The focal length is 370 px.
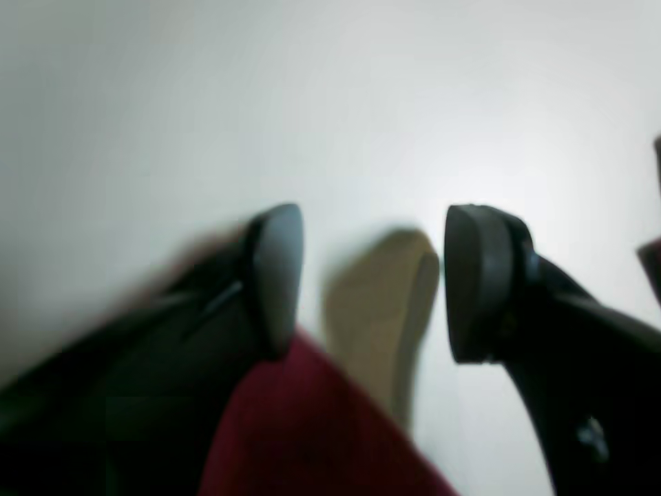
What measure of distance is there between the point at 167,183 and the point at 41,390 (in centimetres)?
7.7

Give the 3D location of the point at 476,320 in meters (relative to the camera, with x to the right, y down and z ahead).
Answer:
(0.033, 0.016, 0.080)

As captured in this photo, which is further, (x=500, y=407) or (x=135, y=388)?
(x=500, y=407)

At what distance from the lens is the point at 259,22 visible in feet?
0.409

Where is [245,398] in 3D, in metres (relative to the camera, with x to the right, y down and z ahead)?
(-0.024, 0.044, 0.113)

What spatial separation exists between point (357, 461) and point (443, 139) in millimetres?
107

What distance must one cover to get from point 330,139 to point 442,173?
3.9 centimetres

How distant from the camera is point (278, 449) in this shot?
11.3 cm

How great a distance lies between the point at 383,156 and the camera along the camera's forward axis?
123mm

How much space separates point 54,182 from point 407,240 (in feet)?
0.345

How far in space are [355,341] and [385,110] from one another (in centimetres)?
7.6

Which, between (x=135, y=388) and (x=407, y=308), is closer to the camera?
(x=135, y=388)

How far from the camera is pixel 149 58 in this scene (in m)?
0.122

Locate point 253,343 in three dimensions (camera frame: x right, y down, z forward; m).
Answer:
(-0.018, 0.023, 0.092)

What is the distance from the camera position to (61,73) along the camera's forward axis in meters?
0.120

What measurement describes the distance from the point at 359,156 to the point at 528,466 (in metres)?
0.116

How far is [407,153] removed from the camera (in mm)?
123

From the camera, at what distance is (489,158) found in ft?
0.408

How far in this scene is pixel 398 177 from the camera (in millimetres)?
122

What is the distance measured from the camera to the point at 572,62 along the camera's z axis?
0.424ft

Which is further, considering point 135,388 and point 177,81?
point 177,81
